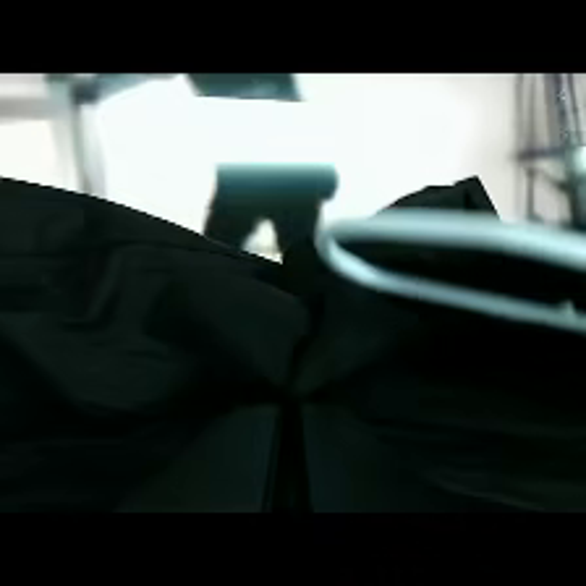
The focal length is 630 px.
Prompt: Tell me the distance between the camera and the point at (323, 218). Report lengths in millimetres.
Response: 391 mm.

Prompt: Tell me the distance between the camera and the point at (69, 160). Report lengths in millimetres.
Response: 351 mm.

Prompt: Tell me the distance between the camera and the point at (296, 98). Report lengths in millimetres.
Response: 388 mm.

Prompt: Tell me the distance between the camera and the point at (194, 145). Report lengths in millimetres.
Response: 370 mm.

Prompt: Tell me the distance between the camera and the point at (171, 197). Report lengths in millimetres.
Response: 366 mm.

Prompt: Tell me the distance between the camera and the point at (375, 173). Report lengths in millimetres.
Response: 404 mm.

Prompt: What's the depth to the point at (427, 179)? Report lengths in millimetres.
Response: 414 mm.

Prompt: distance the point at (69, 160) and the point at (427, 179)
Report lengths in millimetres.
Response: 225 mm.

